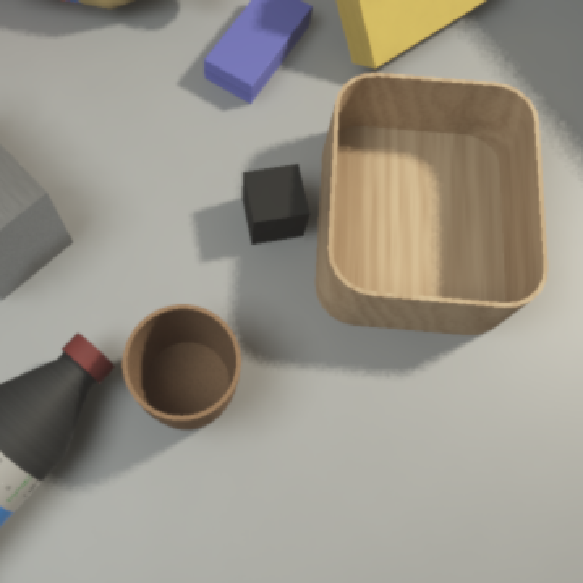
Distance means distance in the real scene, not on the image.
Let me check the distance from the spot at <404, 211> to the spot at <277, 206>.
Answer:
0.094m
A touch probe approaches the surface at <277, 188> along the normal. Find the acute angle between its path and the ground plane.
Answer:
90 degrees
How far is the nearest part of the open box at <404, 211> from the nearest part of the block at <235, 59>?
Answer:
0.060m
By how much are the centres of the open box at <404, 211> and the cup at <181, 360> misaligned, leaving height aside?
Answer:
0.183m
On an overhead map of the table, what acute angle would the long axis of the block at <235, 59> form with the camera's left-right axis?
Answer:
59 degrees
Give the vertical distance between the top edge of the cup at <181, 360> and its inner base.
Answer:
0.060m
